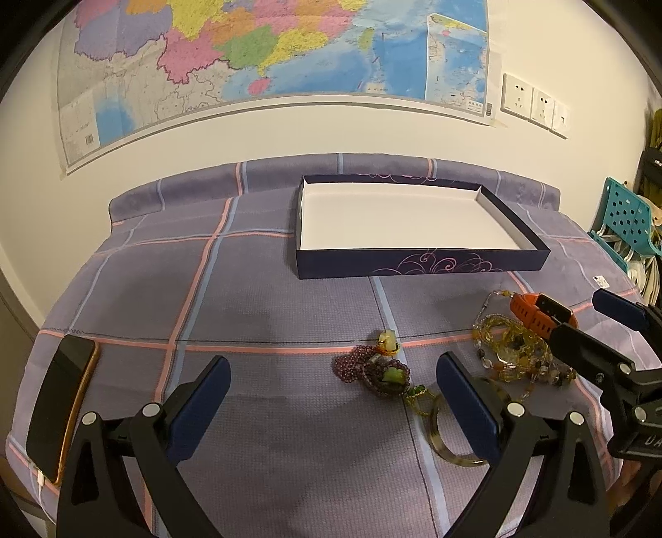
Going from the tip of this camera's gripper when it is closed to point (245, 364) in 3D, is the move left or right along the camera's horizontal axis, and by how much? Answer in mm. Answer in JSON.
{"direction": "left", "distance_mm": 59}

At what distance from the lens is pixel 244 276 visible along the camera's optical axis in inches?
9.05

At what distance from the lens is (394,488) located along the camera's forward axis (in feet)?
0.34

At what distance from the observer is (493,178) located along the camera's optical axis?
41.2 centimetres

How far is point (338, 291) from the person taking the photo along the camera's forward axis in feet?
0.71

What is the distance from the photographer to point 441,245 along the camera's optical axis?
0.27 meters

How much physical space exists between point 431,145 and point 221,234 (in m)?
0.39

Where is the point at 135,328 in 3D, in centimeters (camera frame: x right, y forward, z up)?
(-17.8, 17.8, -3.9)

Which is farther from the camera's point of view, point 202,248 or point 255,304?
point 202,248

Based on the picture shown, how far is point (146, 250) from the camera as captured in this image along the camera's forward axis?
10.24 inches

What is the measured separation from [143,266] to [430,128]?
0.50 meters

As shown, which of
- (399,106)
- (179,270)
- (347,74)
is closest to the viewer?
(179,270)

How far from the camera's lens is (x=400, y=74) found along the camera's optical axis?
0.989 ft

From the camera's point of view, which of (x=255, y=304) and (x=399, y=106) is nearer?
(x=255, y=304)

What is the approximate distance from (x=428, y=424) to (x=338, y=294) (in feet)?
0.41

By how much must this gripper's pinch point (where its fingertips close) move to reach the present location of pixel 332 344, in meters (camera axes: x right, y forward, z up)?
(0.001, 0.047, -0.007)

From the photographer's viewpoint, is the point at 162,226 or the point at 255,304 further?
the point at 162,226

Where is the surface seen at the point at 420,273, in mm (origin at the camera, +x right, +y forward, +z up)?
(85, 233, 12)

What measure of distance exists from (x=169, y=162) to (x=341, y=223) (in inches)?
14.19

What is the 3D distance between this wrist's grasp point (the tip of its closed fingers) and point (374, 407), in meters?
0.05

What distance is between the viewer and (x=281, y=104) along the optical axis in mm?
330

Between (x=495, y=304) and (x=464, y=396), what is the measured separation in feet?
0.53

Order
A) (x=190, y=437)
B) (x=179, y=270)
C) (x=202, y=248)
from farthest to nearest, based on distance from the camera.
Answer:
1. (x=202, y=248)
2. (x=179, y=270)
3. (x=190, y=437)

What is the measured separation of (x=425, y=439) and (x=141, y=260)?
1.113 feet

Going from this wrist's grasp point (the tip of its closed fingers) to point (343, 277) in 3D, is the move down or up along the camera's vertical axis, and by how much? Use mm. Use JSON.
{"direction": "up", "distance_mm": 42}

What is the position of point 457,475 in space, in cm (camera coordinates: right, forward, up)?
(7.4, 10.4, -11.1)

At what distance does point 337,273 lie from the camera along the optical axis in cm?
22.6
